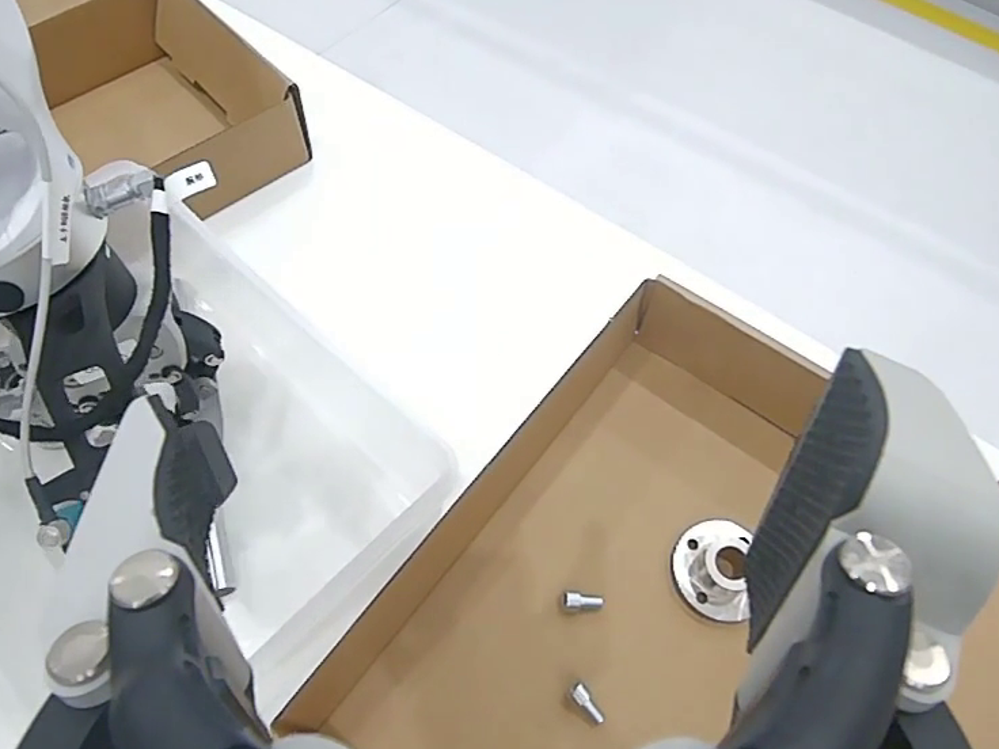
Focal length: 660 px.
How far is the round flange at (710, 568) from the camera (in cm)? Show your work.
Actual size ≈ 5.0 cm
Edge pixels: (710, 520), (710, 619)
Size in the image = 619 − 520 = 99 px
Distance from the camera = focal length × actual size ÷ size in the image = 660 × 5.0 ÷ 99 = 33.3 cm
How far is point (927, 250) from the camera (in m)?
1.075
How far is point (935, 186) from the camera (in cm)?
114.2
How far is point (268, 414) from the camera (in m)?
0.400
